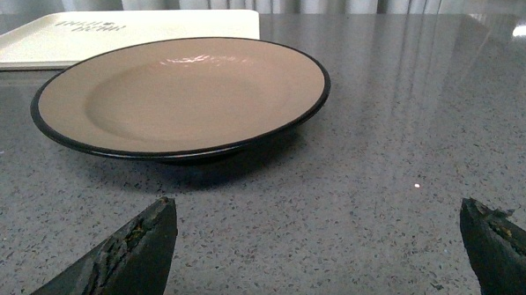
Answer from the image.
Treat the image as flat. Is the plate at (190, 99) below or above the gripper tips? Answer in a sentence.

The plate at (190, 99) appears above the gripper tips in the image.

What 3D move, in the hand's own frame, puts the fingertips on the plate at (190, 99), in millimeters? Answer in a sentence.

Move the gripper 93 mm to the left, 68 mm down and 219 mm forward.

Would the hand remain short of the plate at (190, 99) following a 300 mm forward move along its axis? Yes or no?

no

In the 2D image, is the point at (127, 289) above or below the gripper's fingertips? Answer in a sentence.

The point at (127, 289) appears below the gripper's fingertips in the 2D image.

